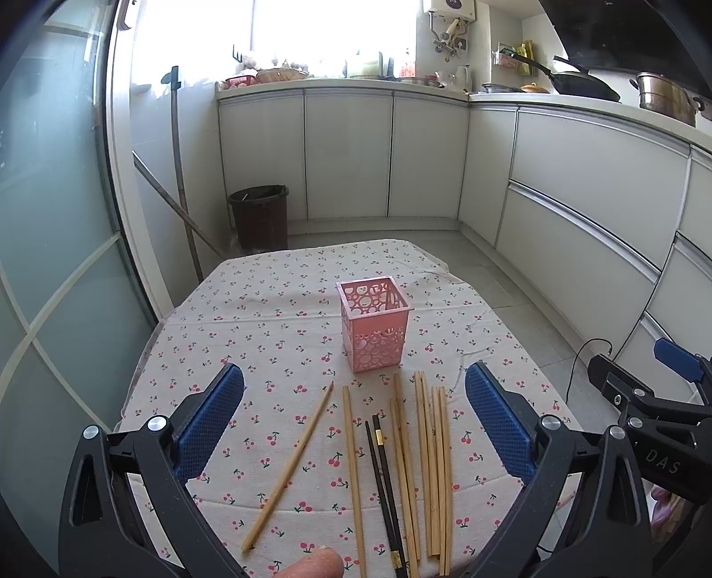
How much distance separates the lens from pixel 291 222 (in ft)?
4.325

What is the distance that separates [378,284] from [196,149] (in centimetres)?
92.5

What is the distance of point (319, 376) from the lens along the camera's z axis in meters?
0.352

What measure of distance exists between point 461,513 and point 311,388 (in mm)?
239

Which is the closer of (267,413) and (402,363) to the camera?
(267,413)

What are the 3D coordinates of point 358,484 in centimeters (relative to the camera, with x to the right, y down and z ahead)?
(0.3, 19.9, 23.1)

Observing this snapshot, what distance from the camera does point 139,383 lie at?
1.002 feet

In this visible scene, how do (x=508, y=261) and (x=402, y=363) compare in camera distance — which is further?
(x=508, y=261)

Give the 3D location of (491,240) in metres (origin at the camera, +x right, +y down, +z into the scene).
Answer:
(0.620, -0.229, 1.133)

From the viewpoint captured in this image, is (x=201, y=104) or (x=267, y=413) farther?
(x=201, y=104)

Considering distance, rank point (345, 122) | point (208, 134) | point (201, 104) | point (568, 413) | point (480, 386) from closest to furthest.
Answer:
1. point (480, 386)
2. point (568, 413)
3. point (201, 104)
4. point (208, 134)
5. point (345, 122)

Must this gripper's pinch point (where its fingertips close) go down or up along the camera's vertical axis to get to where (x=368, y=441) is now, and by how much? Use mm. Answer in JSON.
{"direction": "down", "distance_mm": 134}

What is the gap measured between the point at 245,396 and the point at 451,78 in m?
1.903

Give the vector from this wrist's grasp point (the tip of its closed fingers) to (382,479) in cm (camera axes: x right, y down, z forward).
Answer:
(2.9, 16.1, 10.5)

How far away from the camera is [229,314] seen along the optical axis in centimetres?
45.5

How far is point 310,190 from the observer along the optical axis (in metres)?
1.240

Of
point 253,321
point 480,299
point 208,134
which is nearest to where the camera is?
point 253,321

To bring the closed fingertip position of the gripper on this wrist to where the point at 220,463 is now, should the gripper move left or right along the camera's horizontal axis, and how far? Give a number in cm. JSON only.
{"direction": "left", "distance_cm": 15.1}

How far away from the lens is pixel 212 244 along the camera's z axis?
673 mm

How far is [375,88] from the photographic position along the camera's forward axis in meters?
0.993

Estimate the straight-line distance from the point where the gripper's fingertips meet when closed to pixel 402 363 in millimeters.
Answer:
260

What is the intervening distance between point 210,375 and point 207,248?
0.776 metres

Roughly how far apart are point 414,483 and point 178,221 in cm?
89.8

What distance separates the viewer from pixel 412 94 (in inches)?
40.16

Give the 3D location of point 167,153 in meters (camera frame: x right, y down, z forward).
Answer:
(-0.565, -0.411, 0.603)

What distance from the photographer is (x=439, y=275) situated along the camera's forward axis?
22.19 inches

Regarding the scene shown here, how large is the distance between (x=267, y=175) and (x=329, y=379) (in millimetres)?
1110
